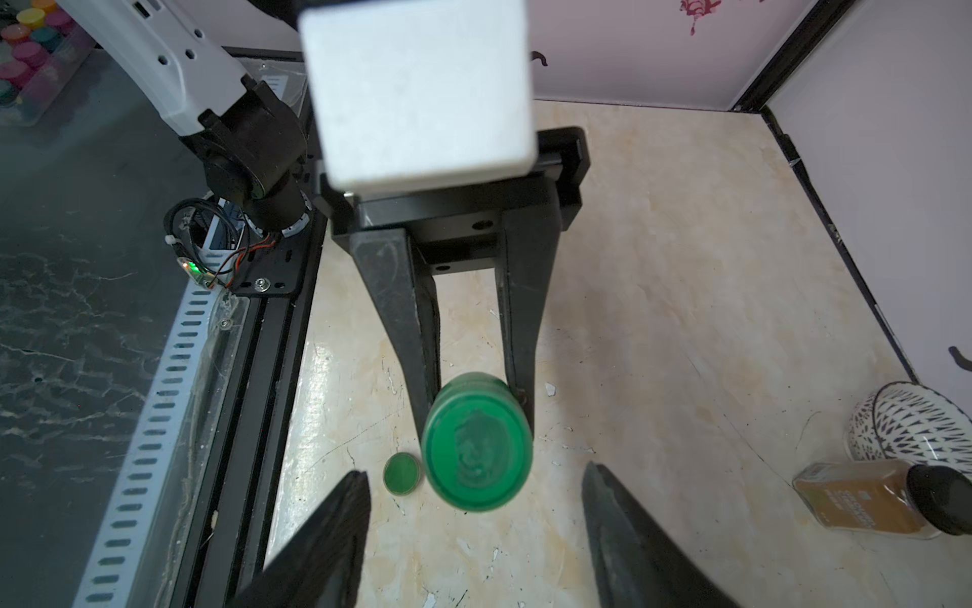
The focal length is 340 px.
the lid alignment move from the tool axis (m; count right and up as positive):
(0.000, 0.007)
